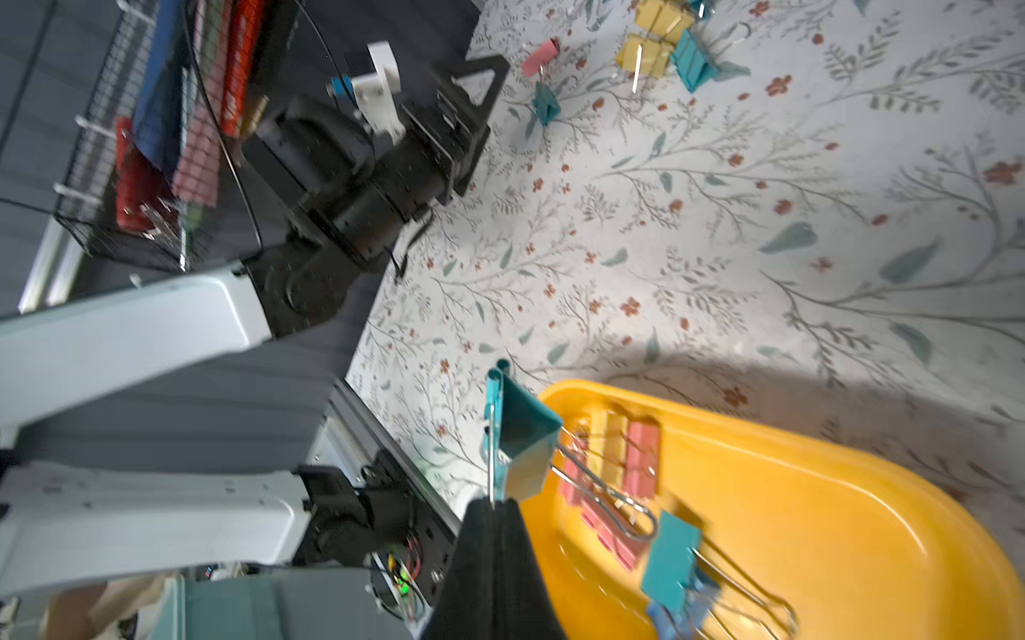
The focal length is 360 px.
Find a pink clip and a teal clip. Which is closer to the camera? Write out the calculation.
Pink clip: pixel (542, 56), depth ≈ 47.6 cm
Teal clip: pixel (695, 70), depth ≈ 32.9 cm
Depths: 32.9 < 47.6
Closer: teal clip
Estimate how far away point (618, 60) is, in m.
0.352
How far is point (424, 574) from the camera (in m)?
0.404
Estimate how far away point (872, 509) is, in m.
0.203
